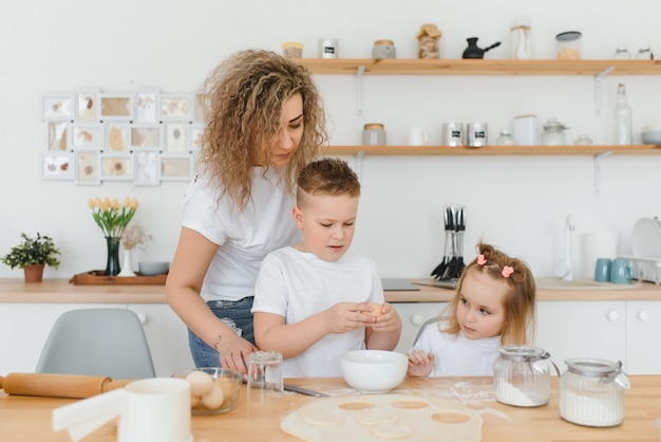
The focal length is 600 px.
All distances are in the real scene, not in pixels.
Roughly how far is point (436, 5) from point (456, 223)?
1.10m

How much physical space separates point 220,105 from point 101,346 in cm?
84

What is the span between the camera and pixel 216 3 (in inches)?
117

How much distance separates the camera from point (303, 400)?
3.65 feet

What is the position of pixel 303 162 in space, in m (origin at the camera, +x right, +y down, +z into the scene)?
(-0.08, -0.17, 1.69)

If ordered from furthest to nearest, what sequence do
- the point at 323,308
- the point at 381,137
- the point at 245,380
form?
the point at 381,137
the point at 323,308
the point at 245,380

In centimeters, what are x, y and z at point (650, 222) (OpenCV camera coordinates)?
(152, 1, 283)

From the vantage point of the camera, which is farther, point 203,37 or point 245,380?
point 203,37

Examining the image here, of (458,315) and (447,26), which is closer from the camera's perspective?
(458,315)

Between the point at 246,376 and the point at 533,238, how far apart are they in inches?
83.9

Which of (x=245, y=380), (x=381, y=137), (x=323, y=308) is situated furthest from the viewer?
(x=381, y=137)

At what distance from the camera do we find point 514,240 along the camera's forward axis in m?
3.02

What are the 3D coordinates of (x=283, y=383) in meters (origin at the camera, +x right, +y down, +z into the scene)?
(-0.09, 0.32, 1.19)

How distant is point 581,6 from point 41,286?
291 cm

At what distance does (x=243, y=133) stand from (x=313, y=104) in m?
0.22

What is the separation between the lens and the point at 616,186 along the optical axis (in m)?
3.04

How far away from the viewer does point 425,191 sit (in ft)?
9.87

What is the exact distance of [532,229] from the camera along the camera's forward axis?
303cm

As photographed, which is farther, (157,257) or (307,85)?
(157,257)

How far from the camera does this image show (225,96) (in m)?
1.53

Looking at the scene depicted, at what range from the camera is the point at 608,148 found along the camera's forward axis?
2824 mm

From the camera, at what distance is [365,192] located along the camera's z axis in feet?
9.84

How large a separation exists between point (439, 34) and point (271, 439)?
7.75 feet
